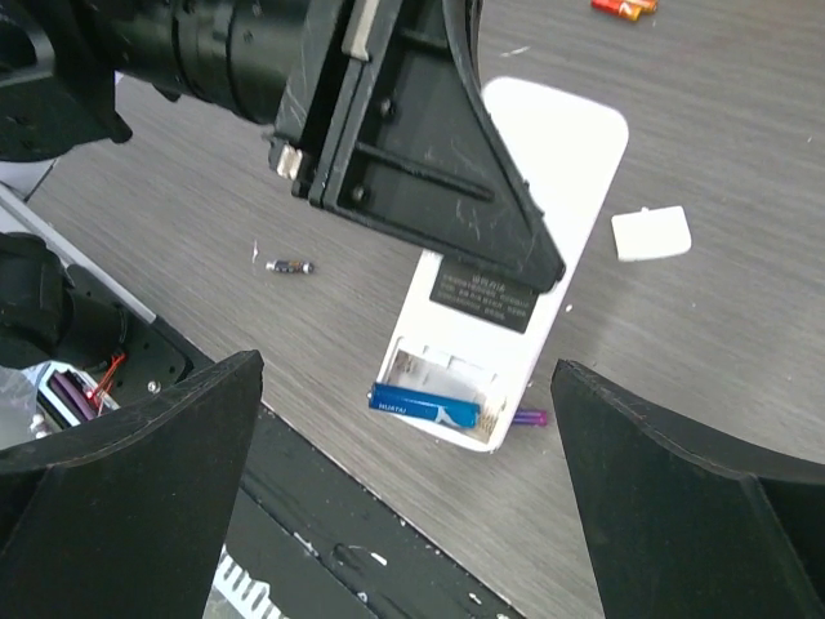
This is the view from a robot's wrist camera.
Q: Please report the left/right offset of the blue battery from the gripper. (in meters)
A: Around 0.007 metres left.
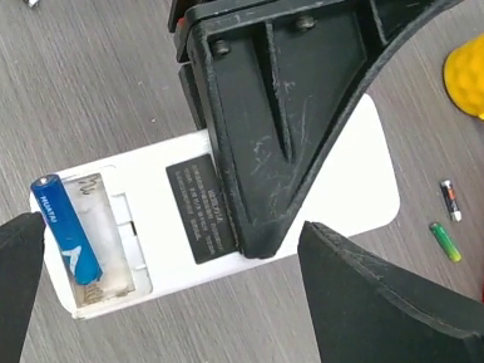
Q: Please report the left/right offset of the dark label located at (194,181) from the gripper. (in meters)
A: Around 0.008 metres right.
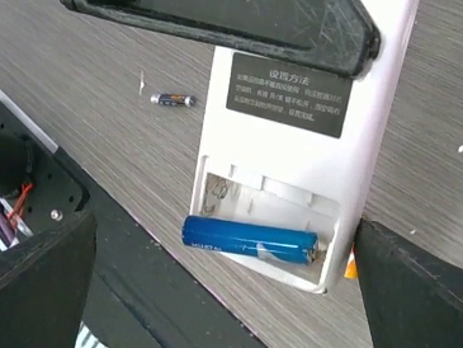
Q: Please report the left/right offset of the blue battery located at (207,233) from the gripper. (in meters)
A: Around 0.005 metres left.
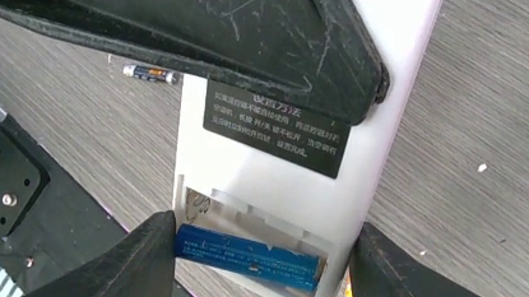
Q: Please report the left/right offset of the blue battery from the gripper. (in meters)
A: Around 0.010 metres left.
